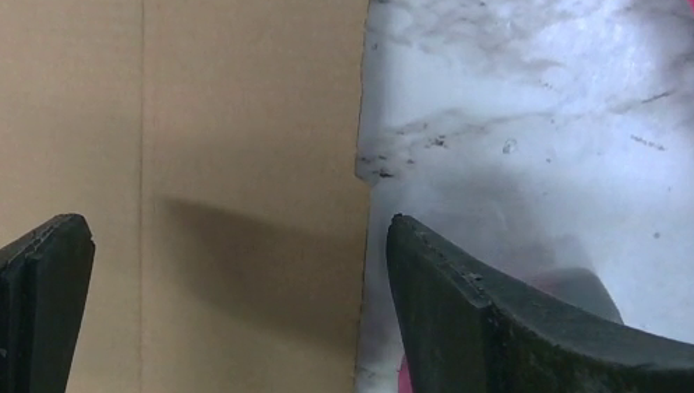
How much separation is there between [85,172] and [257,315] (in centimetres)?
6.5

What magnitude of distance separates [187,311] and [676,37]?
5.49 inches

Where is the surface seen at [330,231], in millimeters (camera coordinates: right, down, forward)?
(-5, 9, 161)

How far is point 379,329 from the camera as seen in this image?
16.6cm

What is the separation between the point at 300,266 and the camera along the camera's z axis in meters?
0.165

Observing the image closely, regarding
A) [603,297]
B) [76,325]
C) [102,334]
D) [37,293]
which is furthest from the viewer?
[102,334]

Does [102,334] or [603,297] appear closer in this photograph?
[603,297]

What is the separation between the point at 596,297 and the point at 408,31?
7.6cm

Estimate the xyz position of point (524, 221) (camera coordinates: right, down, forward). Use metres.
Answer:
(0.041, 0.006, 0.153)

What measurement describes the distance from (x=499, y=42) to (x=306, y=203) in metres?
0.061

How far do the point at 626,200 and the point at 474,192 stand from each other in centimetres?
3.3

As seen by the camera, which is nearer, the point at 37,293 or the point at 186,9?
the point at 37,293

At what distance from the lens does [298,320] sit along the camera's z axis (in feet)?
0.554

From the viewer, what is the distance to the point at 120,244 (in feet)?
0.567

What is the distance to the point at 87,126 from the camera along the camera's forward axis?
0.166 metres

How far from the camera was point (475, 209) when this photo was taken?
15.4cm

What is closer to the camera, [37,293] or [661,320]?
[37,293]

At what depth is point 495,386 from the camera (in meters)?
0.086

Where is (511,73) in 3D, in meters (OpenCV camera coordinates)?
(0.037, -0.029, 0.145)

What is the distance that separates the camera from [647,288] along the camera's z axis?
0.152 m

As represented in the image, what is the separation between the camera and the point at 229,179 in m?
0.163

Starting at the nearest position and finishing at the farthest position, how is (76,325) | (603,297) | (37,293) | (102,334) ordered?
(37,293) < (76,325) < (603,297) < (102,334)

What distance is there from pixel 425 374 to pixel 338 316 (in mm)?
50
